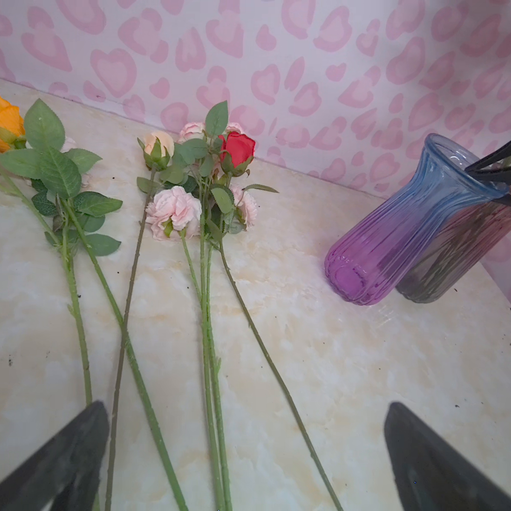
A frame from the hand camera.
Query: To nest the vase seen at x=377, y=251 onto the red rose seen at x=238, y=144, which horizontal direction must the vase move as the camera sees it: left or right?
Result: left
Query: Annotating this image, I draw a line starting at the vase and ending at the gripper. Does it head left or right?
Result: left
Query: If a banner gradually covered the image from the bottom up, which of the red rose seen at x=238, y=144 or the vase would be hidden first?
Result: the vase
